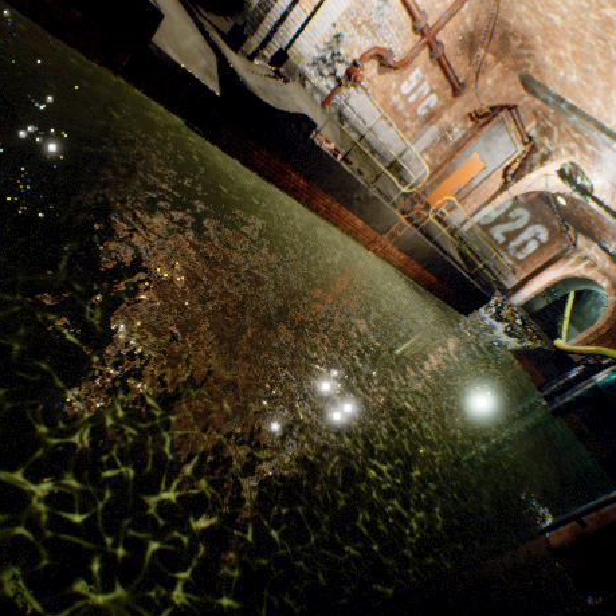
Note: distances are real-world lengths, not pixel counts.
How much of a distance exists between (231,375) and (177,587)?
4.94 m

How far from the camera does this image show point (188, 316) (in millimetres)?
10178

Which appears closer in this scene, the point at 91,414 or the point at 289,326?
the point at 91,414

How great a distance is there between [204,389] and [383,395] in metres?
9.06

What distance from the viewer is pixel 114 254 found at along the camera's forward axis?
347 inches

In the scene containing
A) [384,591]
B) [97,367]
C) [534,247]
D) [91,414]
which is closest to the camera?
[91,414]

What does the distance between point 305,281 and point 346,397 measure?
4.44m

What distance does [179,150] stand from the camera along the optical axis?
819 cm

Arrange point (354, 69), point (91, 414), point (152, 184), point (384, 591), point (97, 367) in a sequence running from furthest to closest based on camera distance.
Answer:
point (354, 69), point (384, 591), point (152, 184), point (97, 367), point (91, 414)

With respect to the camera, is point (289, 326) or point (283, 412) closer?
point (283, 412)

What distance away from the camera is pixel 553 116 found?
1265 centimetres

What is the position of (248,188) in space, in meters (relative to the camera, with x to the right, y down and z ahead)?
(-1.28, -2.51, 9.25)

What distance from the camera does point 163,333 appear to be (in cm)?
937

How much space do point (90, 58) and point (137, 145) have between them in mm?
1610

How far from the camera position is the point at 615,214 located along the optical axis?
13982 millimetres

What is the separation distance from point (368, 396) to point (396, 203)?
6.82m

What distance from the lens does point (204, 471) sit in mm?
7881

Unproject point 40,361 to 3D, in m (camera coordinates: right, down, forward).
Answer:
(-4.49, 0.91, 6.93)

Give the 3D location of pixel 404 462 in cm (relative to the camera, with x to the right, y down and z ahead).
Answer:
(333, 541, 1486)

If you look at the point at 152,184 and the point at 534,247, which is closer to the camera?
the point at 152,184

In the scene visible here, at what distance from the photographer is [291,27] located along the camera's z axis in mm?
9379

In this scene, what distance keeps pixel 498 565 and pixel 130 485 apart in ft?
20.3

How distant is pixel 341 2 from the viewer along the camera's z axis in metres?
9.34
